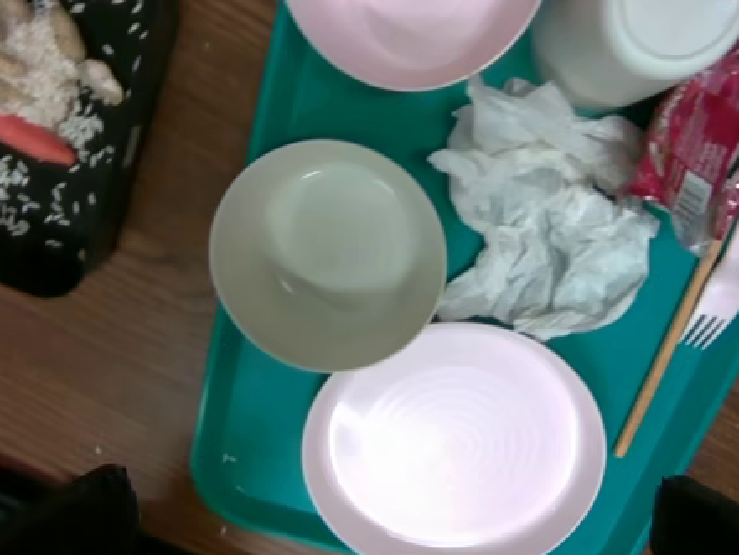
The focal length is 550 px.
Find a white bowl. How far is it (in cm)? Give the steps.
Location: (454, 445)
Endpoints: (327, 523), (587, 389)
Apparent size = sqrt((587 - 327)^2 + (523 - 389)^2) = 292 px
Real size: about 18.7 cm
Depth = focal length * real size / apparent size = 550 * 18.7 / 292 = 35.2 cm
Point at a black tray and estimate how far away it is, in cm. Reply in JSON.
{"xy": [42, 269], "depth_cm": 32.1}
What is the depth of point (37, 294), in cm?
29.3
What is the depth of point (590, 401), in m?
0.319
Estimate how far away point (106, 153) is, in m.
0.306
